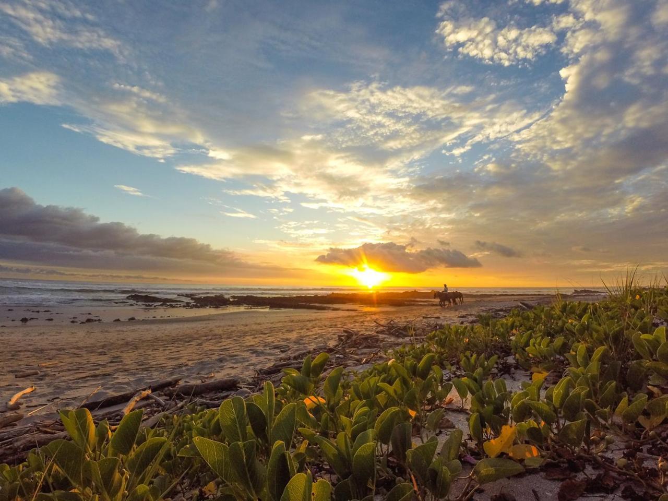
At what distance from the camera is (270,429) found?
4.58ft

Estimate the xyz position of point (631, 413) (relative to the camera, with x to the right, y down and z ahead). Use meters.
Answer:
(1.33, 0.72, 1.68)

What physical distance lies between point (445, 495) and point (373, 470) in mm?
288

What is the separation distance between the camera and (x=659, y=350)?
6.86 feet

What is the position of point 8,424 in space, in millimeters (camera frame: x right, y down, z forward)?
(-3459, 1842, 4000)

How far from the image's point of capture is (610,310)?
170 inches

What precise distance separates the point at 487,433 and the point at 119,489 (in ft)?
5.28

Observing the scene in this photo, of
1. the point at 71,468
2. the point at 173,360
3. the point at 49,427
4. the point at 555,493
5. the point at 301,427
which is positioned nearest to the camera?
the point at 71,468

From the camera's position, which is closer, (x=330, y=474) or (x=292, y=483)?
(x=292, y=483)

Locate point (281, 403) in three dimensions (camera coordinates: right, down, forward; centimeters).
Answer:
(-32, 93, 229)

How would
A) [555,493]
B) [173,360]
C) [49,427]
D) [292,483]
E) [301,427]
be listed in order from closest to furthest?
[292,483] → [555,493] → [301,427] → [49,427] → [173,360]

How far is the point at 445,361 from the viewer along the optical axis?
12.0 ft

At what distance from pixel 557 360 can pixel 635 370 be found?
0.98 m

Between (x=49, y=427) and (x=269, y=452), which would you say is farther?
(x=49, y=427)

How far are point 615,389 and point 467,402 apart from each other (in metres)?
1.11

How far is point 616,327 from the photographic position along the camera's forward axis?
285 cm

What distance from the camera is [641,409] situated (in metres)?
1.65

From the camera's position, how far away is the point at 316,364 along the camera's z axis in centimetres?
219

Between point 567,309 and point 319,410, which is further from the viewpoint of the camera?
point 567,309

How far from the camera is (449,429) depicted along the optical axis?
223cm

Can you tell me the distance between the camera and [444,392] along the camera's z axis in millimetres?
2217

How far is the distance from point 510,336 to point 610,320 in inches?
45.7

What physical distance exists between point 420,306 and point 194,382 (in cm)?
2121
